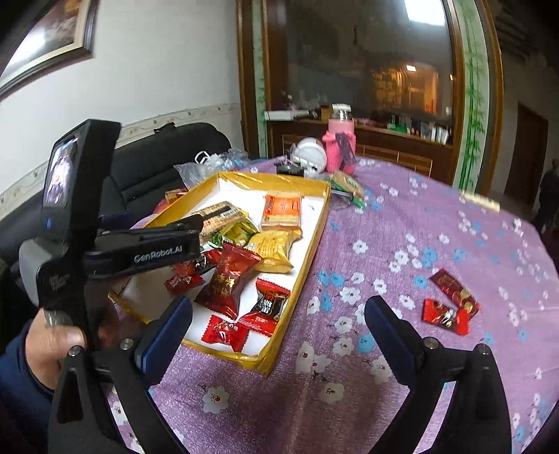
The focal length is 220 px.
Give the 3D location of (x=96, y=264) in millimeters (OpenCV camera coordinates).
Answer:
(-104, 17, 89)

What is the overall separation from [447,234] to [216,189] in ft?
1.52

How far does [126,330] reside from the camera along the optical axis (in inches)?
6.98

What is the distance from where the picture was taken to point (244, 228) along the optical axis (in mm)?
282

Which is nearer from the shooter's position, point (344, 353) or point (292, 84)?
point (344, 353)

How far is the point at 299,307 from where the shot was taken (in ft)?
0.65

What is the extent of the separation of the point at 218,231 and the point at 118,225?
0.14 meters

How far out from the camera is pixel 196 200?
1.230 feet

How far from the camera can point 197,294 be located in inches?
8.87

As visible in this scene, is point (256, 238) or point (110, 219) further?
point (256, 238)

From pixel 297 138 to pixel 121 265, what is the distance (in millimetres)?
1399

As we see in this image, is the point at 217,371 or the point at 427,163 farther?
the point at 427,163

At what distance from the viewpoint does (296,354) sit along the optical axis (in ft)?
0.54

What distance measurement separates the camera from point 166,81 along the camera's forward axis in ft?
3.48

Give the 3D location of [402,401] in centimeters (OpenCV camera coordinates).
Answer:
(10.4, 14.0, 11.8)

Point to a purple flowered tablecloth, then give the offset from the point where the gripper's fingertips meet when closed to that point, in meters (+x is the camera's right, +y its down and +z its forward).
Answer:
[401,224], offset (0.215, -0.057, 0.205)

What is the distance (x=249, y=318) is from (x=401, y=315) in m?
0.16

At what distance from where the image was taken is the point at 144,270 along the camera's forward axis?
116 millimetres
